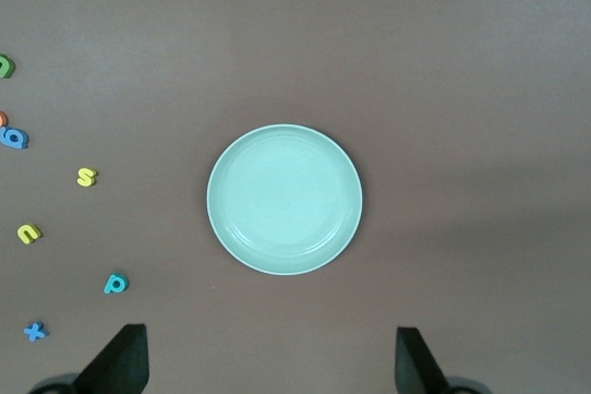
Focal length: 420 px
vertical end effector jog to the blue plate at [285, 187] in wrist frame	9 millimetres up
